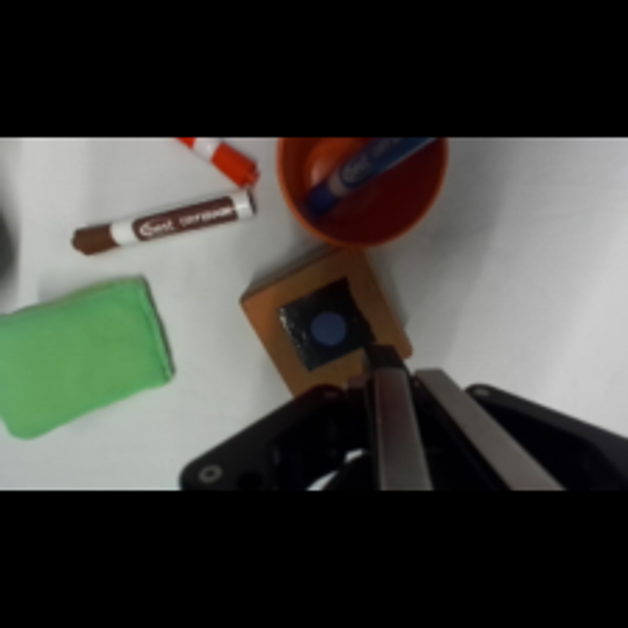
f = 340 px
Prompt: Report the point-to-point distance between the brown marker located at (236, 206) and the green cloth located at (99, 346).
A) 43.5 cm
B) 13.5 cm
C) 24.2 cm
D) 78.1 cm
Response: B

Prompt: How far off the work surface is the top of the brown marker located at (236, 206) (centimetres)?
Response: 1.9 cm

